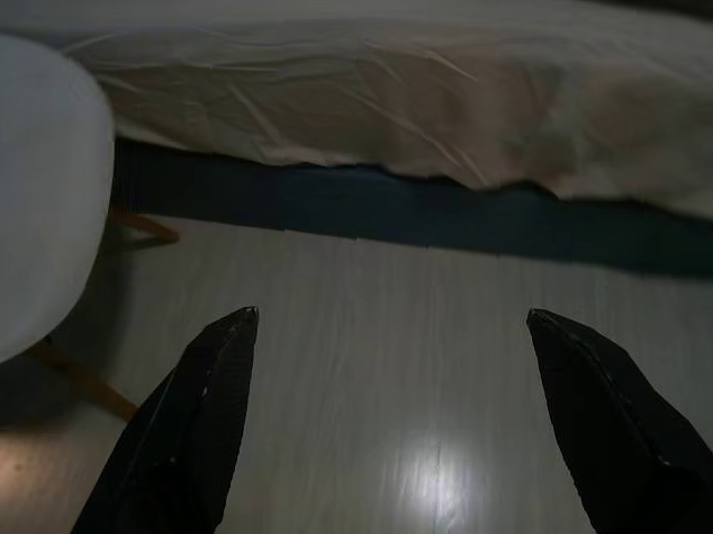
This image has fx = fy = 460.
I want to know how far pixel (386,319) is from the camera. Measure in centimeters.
83.0 centimeters.

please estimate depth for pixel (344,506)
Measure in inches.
27.0 inches.

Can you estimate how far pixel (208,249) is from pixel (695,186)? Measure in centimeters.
80.1 centimeters.

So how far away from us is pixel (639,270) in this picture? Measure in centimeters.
86.1 centimeters.

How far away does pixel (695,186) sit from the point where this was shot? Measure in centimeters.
62.0 centimeters.

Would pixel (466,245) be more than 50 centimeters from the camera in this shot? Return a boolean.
True

